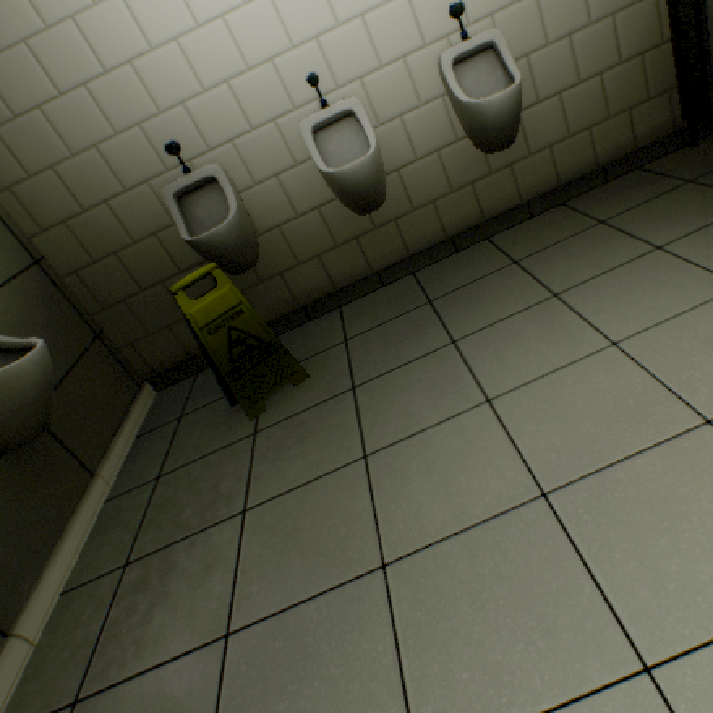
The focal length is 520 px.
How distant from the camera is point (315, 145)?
2.72m

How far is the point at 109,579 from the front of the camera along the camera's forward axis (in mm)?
2041

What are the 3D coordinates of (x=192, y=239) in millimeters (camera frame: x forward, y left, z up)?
(2678, 810, 591)

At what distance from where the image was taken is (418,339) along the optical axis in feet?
8.13

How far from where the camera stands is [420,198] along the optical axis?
3.00m

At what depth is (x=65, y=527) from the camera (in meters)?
2.30

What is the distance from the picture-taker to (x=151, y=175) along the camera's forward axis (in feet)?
9.32

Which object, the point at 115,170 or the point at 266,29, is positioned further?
the point at 115,170

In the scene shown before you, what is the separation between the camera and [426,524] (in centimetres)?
154

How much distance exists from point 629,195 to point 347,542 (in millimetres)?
2411

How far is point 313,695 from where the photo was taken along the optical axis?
1.28 m

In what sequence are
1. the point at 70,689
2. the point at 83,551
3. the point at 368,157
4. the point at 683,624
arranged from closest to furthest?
1. the point at 683,624
2. the point at 70,689
3. the point at 83,551
4. the point at 368,157

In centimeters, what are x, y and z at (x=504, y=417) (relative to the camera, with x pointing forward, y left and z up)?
(176, -52, -21)

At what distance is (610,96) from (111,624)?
11.2 feet

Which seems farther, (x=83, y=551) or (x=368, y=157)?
(x=368, y=157)

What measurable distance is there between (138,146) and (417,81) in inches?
58.7

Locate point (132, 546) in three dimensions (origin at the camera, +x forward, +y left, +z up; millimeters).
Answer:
(2146, 871, -749)

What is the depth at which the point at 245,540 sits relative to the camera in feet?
6.12

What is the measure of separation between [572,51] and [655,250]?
4.27 ft

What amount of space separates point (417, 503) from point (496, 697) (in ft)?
2.01

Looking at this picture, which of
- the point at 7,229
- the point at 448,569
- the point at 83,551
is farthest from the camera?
the point at 7,229

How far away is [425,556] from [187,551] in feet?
3.16
